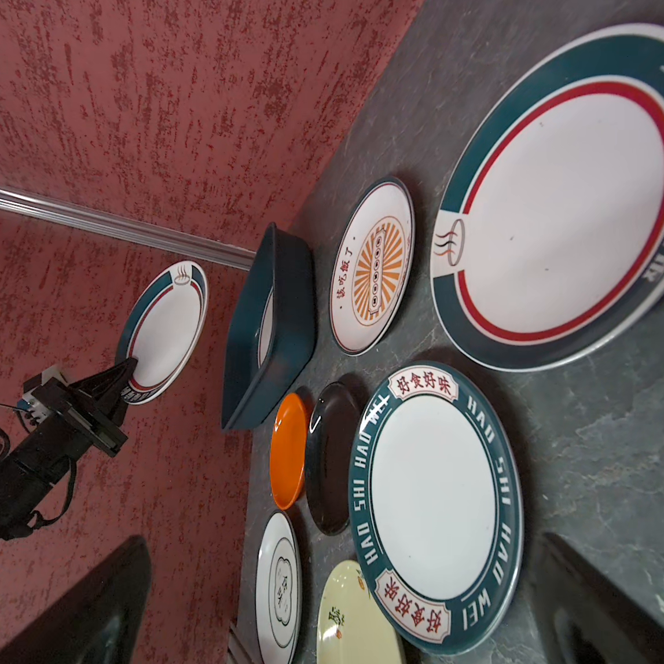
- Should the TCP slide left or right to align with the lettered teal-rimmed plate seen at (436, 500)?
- Right
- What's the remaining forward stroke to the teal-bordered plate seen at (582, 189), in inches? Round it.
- 7 in
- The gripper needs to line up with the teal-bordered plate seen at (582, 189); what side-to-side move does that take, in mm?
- 143 mm right
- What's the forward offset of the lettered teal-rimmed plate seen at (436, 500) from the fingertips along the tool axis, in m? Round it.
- 0.14 m
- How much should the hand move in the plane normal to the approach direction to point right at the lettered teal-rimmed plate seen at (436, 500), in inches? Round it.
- 3 in right, 6 in down
